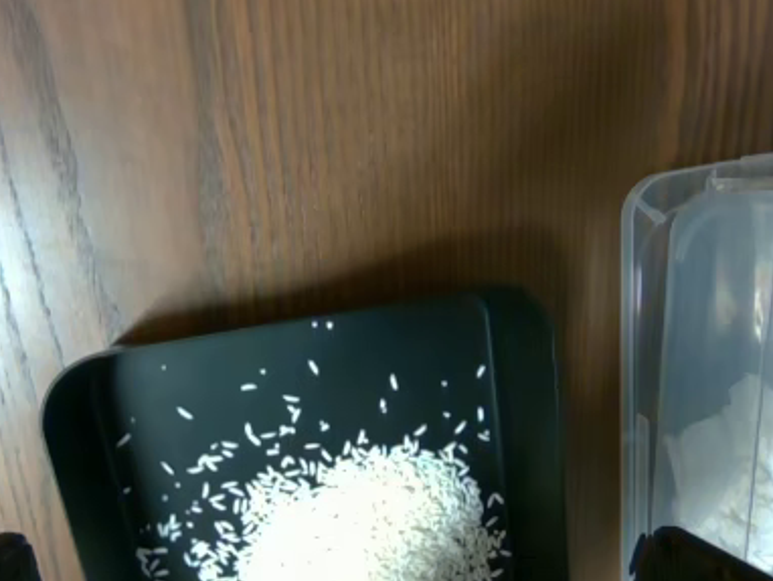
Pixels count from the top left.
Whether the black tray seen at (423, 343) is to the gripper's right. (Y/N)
Y.

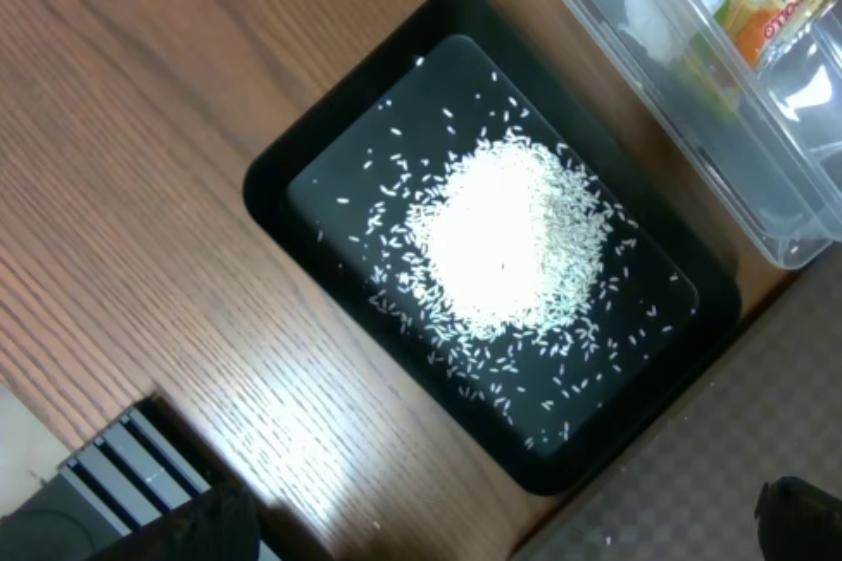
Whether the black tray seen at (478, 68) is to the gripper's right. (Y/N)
N.

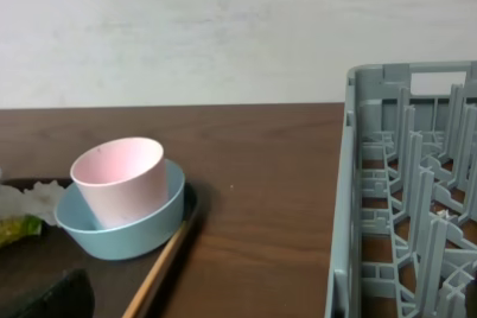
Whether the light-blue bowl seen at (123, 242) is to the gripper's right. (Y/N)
N.

